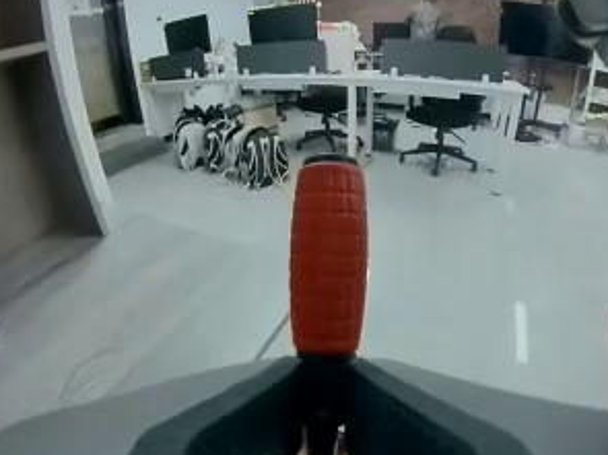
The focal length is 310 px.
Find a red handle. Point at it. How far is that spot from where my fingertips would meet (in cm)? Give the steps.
Where the fingertips would meet: at (346, 352), depth ≈ 11.0 cm
Red handle: at (328, 237), depth ≈ 9.7 cm
Forward = object depth - fingertip depth = 9.7 - 11.0 = -1.3 cm
Right of the fingertips ≈ -0.7 cm
Down from the fingertips ≈ -4.5 cm
Total distance = √(forward² + right² + down²) = √((-1.3)² + (-0.7)² + (-4.5)²) = 4.7 cm
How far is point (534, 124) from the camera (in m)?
3.94
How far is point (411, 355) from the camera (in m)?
1.06
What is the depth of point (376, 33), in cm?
394.6
